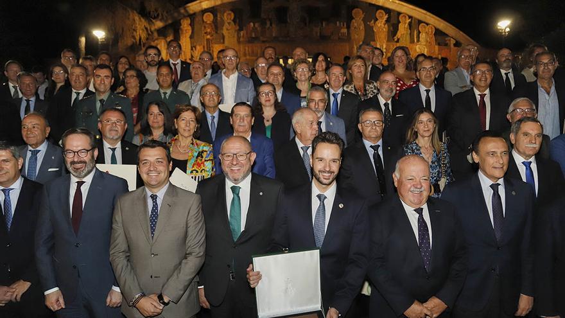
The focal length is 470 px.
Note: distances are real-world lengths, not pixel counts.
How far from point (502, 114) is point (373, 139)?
263cm

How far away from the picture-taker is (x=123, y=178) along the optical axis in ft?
14.5

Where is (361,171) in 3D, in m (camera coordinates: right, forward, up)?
(0.88, 5.25, -0.14)

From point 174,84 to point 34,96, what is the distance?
105 inches

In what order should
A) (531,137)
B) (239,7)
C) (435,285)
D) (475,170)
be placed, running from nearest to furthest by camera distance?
(435,285) < (531,137) < (475,170) < (239,7)

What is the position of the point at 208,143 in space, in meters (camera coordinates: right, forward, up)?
(-0.95, 6.09, 0.20)

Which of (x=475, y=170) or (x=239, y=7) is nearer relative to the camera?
(x=475, y=170)

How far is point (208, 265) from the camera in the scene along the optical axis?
163 inches

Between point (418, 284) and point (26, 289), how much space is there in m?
3.51

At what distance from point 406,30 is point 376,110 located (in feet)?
51.0

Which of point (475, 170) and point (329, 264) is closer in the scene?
point (329, 264)

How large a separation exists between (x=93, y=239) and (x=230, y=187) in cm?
127

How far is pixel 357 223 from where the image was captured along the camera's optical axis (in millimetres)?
3881

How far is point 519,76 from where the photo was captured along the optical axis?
829cm

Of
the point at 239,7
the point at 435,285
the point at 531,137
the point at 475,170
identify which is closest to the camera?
the point at 435,285

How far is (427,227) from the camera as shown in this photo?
385 centimetres

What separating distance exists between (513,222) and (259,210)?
85.9 inches

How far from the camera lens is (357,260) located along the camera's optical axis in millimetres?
3844

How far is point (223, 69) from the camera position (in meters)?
8.45

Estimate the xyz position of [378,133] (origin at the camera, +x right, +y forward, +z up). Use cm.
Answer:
(110, 539, 29)

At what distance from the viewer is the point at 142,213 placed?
13.0 feet

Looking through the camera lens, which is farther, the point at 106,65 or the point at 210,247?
the point at 106,65

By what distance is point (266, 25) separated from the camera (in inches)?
787
